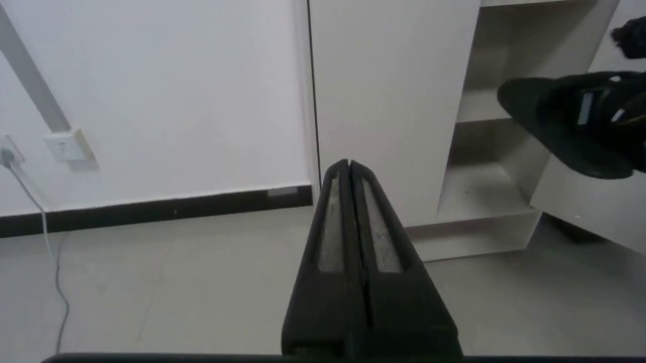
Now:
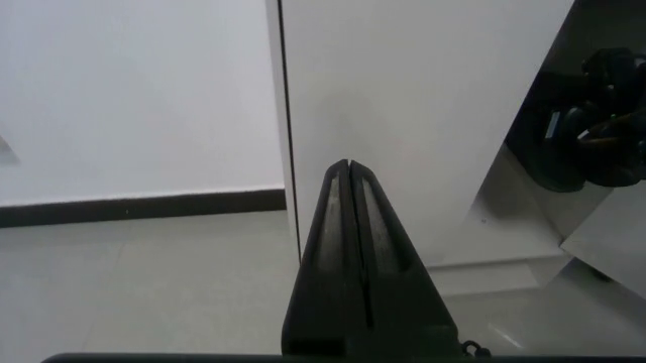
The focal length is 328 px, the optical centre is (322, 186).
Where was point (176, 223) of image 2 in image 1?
[216, 219]
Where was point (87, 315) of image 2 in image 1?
[149, 289]
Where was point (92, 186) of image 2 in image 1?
[151, 189]
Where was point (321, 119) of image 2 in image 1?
[338, 95]
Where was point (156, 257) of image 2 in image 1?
[202, 245]
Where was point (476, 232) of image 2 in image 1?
[461, 199]
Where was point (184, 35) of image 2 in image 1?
[232, 64]
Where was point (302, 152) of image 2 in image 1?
[326, 120]
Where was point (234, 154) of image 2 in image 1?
[265, 156]
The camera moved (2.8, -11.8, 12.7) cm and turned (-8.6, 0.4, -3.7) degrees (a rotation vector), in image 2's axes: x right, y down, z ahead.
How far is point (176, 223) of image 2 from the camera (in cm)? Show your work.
Same point in image 1: (216, 219)
Lens distortion: small
Corrected for the turn = (216, 219) rotated by (8.6, -0.4, 3.7) degrees = (213, 163)
Shift in y = 163 - 223 = -60 px
Pixels from centre = 163 - 186 = -23 px
Depth = (focal length · move down - pixels from centre · move ahead) / shift = (328 · (-11.8) - (-23) · 12.7) / (-60) = (-3870.4 - (-292.1)) / (-60) = -3578.3 / (-60) = 59.6 cm
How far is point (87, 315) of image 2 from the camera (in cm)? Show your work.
Same point in image 1: (149, 289)
Lens distortion: small
Corrected for the turn = (149, 289) rotated by (8.6, -0.4, 3.7) degrees = (147, 226)
Shift in y = 226 - 315 = -89 px
Pixels from centre = 226 - 186 = 40 px
Depth = (focal length · move down - pixels from centre · move ahead) / shift = (328 · (-11.8) - 40 · 12.7) / (-89) = (-3870.4 - 508) / (-89) = -4378.4 / (-89) = 49.2 cm
